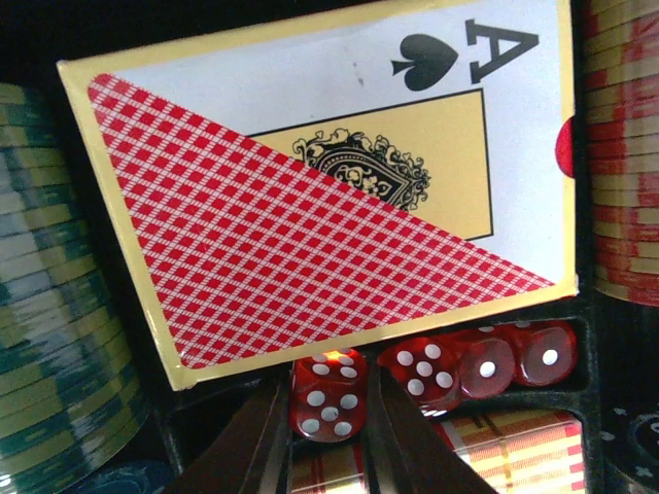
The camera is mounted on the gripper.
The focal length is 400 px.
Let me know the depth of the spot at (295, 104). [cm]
It's roughly 7 cm from the lens.
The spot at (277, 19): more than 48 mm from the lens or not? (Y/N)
Y
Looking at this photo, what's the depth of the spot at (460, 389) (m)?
Somewhere near 0.09 m.
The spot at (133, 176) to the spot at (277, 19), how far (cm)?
It comes to 4 cm.
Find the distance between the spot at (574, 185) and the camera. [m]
0.08 m from the camera.
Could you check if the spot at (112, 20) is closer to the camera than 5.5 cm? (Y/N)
N
